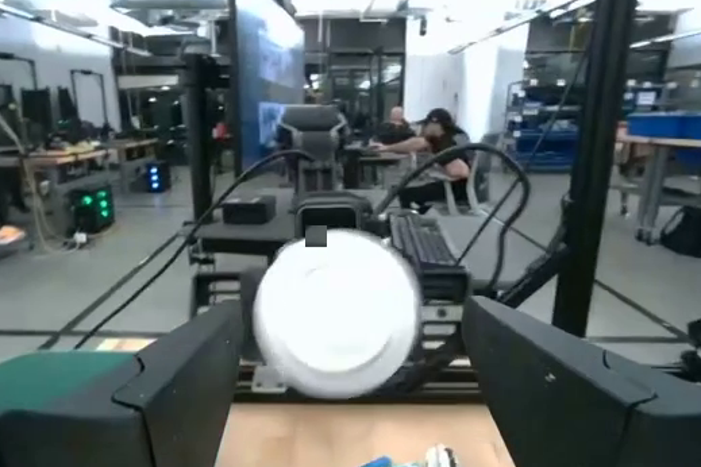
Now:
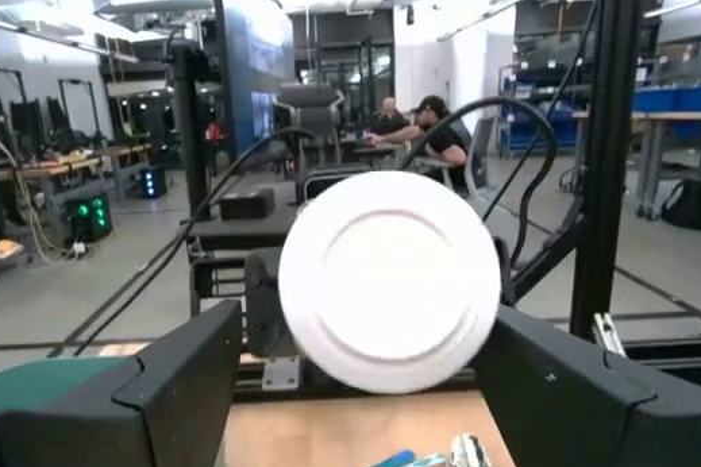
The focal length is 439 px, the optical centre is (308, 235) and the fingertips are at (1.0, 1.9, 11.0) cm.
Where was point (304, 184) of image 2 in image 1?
[299, 210]
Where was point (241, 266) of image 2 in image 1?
[236, 279]
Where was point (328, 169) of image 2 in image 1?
[323, 197]
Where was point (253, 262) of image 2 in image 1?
[247, 279]
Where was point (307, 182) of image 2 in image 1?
[302, 209]
